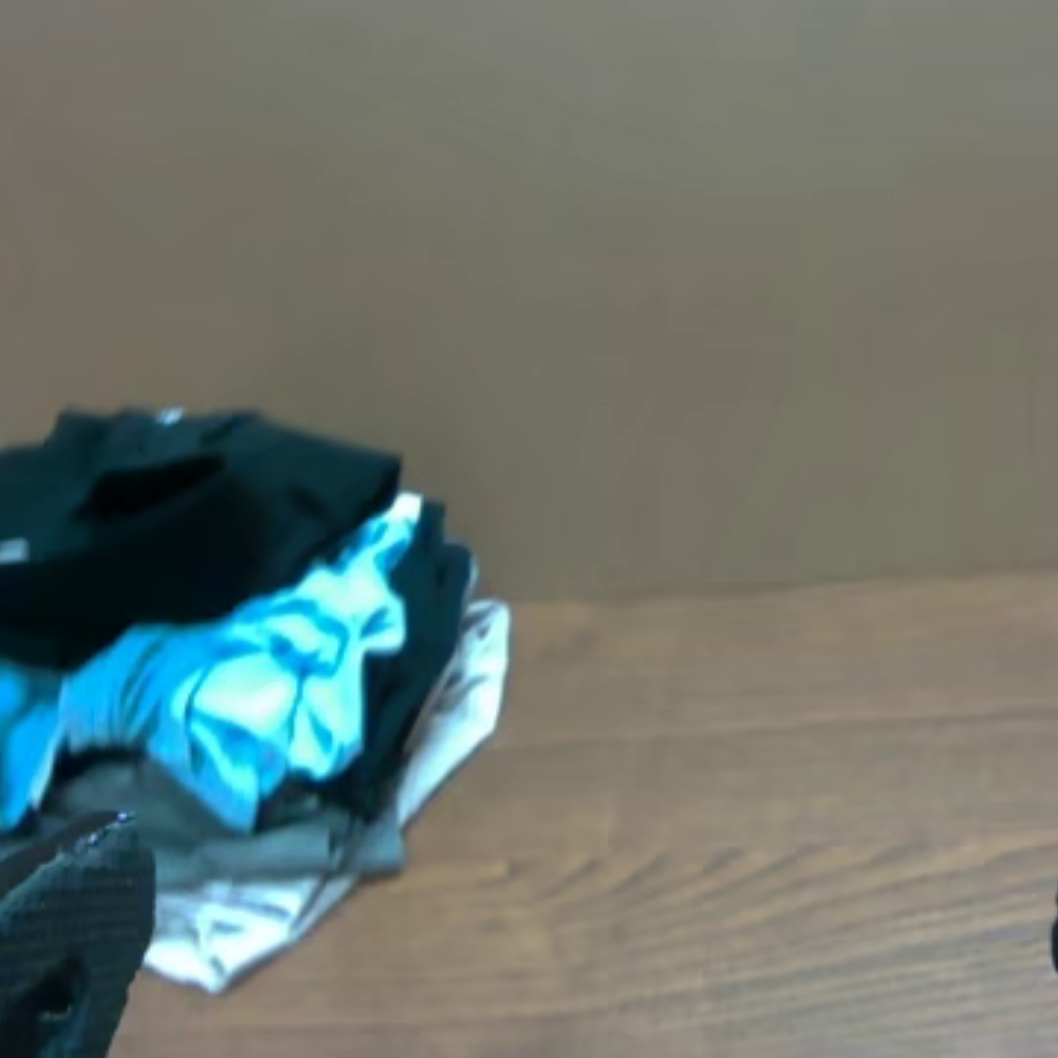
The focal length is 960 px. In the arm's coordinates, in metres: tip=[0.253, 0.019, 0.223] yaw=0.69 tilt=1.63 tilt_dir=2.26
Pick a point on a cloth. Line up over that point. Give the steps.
Cloth: pixel (227, 695)
Spot straight below the gripper: below the image
Error right in the image: about -0.160 m
Error up in the image: about 0.243 m
Image right, in the arm's axes = (cos(yaw), sin(yaw)) = (cos(0.69), sin(0.69)) = (0.771, 0.637)
Image up, in the arm's axes = (-sin(yaw), cos(yaw)) = (-0.637, 0.771)
Move = error right * image right + error up * image up = -0.160 * (0.771, 0.637) + 0.243 * (-0.637, 0.771) = (-0.278, 0.085) m
Goal = tip + move = (0.253, 0.019) + (-0.278, 0.085) = (-0.025, 0.104) m
Length of the move = sqrt((-0.278)^2 + 0.085^2) = 0.291 m
Already lined up (within 0.02 m)? 0.291 >= 0.02, so no
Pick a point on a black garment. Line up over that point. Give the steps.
Black garment: pixel (101, 530)
Spot straight below the gripper: below the image
Error right in the image: about -0.186 m
Error up in the image: about 0.235 m
Image right, in the arm's axes = (cos(yaw), sin(yaw)) = (cos(0.69), sin(0.69)) = (0.771, 0.637)
Image up, in the arm's axes = (-sin(yaw), cos(yaw)) = (-0.637, 0.771)
Move = error right * image right + error up * image up = -0.186 * (0.771, 0.637) + 0.235 * (-0.637, 0.771) = (-0.293, 0.063) m
Goal = tip + move = (0.253, 0.019) + (-0.293, 0.063) = (-0.040, 0.082) m
Length of the move = sqrt((-0.293)^2 + 0.063^2) = 0.300 m
Already lined up (within 0.02 m)? 0.300 >= 0.02, so no
